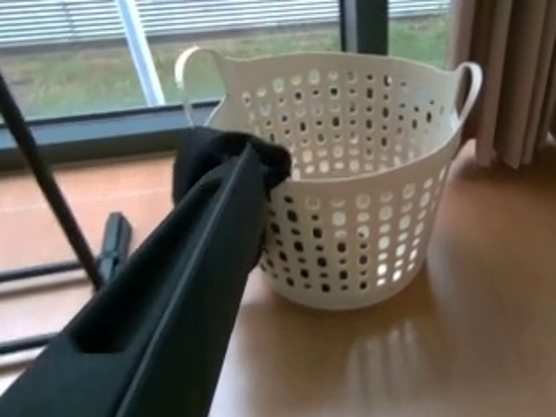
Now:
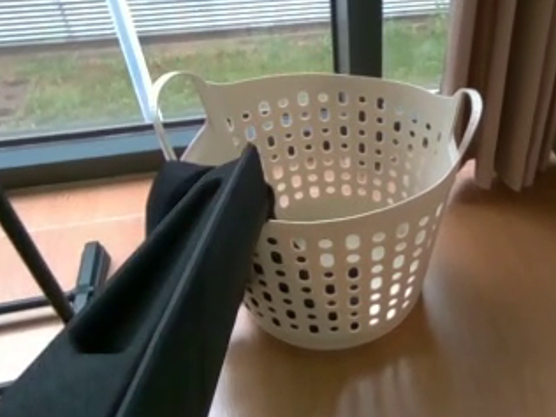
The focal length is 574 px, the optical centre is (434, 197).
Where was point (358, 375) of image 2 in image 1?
[366, 334]
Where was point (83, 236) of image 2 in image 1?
[106, 208]
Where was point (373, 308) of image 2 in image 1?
[381, 268]
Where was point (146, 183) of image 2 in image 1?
[164, 160]
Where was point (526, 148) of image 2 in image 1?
[524, 129]
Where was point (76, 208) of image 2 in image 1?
[99, 183]
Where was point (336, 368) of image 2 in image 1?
[346, 329]
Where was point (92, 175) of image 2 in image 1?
[113, 153]
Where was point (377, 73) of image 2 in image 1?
[384, 57]
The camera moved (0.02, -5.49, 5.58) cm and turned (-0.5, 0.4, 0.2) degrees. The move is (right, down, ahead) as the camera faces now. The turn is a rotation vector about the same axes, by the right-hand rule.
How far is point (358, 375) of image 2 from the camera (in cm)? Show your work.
Same point in image 1: (366, 334)
Lens distortion: small
With the camera's turn undone = (366, 334) rotated by (0.5, -0.4, -0.2) degrees = (363, 329)
Disparity in y = 329 − 375 = -46 px
Pixels from centre = 329 − 197 = 132 px
Depth = (focal length × move down − pixels from centre × move ahead) ÷ disparity = (574 × (-5.49) − 132 × 5.58) ÷ (-46) = (-3151.26 − 736.56) ÷ (-46) = -3887.82 ÷ (-46) = 84.5 cm
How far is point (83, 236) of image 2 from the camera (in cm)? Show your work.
Same point in image 1: (106, 208)
Lens distortion: small
With the camera's turn undone = (106, 208) rotated by (0.5, -0.4, -0.2) degrees = (101, 204)
Disparity in y = 204 − 236 = -32 px
Pixels from centre = 204 − 197 = 7 px
Depth = (focal length × move down − pixels from centre × move ahead) ÷ disparity = (574 × (-5.49) − 7 × 5.58) ÷ (-32) = (-3151.26 − 39.06) ÷ (-32) = -3190.32 ÷ (-32) = 99.7 cm
